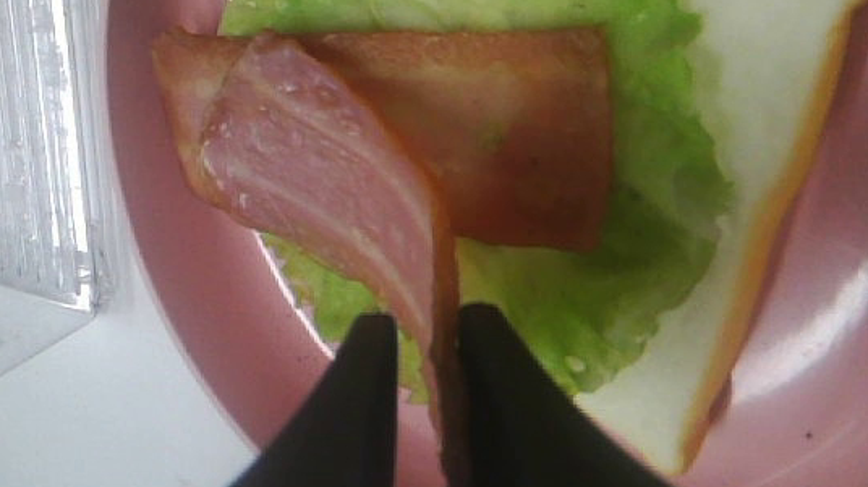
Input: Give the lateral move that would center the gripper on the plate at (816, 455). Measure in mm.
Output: Looks like 77 millimeters right.
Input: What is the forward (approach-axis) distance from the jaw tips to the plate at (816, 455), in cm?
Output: 2.1 centimeters along the approach axis.
